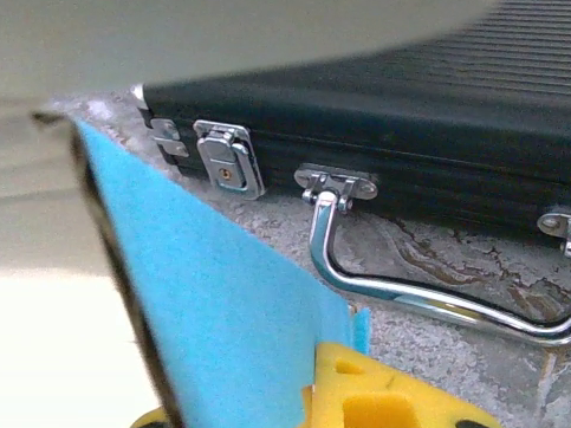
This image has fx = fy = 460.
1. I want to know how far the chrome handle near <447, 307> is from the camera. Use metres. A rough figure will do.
about 0.16 metres
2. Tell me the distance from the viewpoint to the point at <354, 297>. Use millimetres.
about 184 millimetres
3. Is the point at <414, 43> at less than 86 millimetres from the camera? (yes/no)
no
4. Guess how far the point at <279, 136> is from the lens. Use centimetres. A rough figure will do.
about 18 centimetres
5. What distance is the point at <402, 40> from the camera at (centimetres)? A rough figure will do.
about 18 centimetres
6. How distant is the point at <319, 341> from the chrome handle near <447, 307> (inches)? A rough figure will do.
about 4 inches
